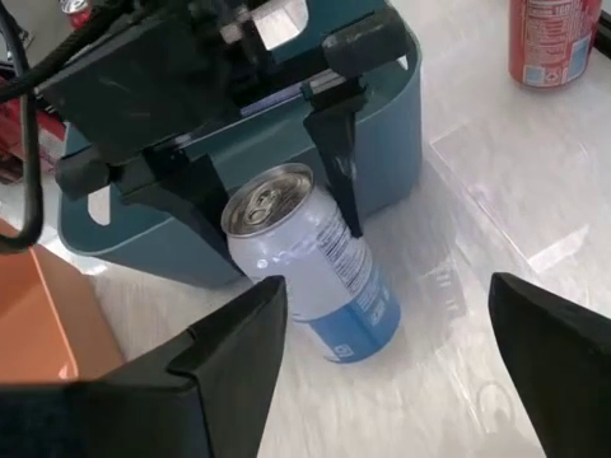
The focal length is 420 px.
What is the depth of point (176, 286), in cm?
39.0
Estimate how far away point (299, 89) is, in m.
0.198
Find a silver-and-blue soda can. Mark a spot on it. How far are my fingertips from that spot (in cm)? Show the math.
Where the fingertips would meet: at (393, 301), depth: about 10.9 cm
Silver-and-blue soda can: at (312, 272), depth: about 21.1 cm
Ahead = object depth - fingertip depth = 21.1 - 10.9 = 10.2 cm
Right of the fingertips: about -3.1 cm
Down from the fingertips: about 0.3 cm
Straight-line distance = sqrt(ahead^2 + right^2 + down^2) = sqrt(10.2^2 + (-3.1)^2 + 0.3^2) = 10.7 cm
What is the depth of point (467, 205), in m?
0.340
